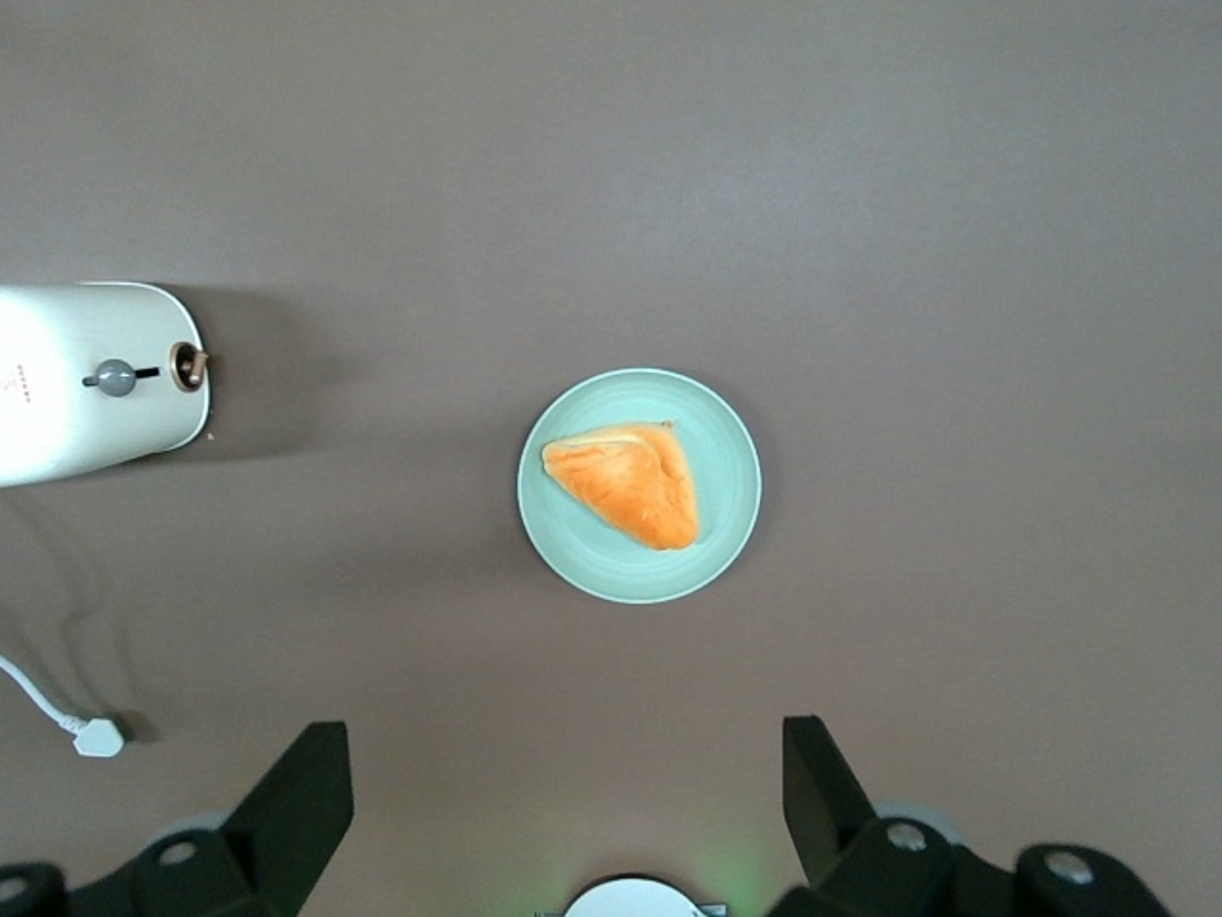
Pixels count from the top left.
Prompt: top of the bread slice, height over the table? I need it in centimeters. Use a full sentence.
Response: The top of the bread slice is 4.6cm above the table.

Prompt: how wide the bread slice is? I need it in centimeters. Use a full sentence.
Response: The bread slice is roughly 9.6cm across.

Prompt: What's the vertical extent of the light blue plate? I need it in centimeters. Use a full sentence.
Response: In this pose, the height of the light blue plate is 1.9cm.

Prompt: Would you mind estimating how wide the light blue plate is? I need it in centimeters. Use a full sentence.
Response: The span of the light blue plate from edge to edge is 20.0cm.

